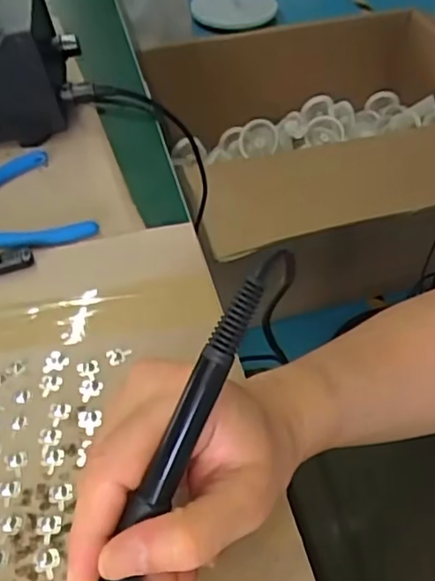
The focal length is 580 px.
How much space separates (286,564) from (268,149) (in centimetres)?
134.4

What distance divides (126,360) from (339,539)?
22.2cm

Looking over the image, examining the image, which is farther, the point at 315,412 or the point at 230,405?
the point at 315,412

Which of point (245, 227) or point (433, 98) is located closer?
point (245, 227)

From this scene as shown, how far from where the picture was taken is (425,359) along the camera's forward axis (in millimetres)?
334

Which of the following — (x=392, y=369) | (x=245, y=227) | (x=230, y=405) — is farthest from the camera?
(x=245, y=227)

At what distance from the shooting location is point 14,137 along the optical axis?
1.819 ft

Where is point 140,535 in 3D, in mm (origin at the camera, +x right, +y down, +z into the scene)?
(-29, 90, 205)

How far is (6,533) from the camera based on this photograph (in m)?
0.29

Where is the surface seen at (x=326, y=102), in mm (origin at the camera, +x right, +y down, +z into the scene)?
(283, -455, 1591)

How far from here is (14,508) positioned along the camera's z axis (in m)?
0.31

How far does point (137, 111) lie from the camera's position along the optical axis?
595 millimetres

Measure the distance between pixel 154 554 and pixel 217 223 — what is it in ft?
2.88

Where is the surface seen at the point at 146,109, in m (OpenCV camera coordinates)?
(-0.061, -0.155, 0.580)

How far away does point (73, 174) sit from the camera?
1.740 feet

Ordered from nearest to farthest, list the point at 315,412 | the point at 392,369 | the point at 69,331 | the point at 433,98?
the point at 315,412
the point at 392,369
the point at 69,331
the point at 433,98

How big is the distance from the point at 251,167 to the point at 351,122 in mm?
597

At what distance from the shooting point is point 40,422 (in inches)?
13.52

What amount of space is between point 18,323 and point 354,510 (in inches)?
11.15

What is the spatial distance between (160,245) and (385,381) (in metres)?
0.20

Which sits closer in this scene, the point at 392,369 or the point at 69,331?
the point at 392,369

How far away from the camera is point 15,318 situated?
407mm

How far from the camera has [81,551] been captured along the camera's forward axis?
21.2cm
